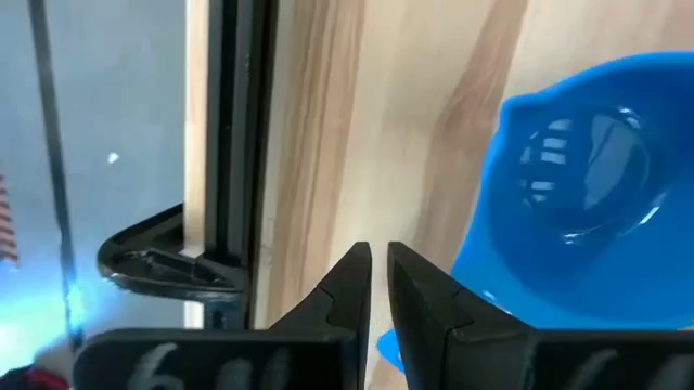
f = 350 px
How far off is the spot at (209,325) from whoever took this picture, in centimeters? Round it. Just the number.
18
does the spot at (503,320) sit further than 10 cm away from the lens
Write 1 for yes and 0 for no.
0
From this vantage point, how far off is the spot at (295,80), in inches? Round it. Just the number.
6
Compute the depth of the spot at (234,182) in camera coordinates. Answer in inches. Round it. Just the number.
6
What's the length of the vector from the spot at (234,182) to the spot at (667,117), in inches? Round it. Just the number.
6
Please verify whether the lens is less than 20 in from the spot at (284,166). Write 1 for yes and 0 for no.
1
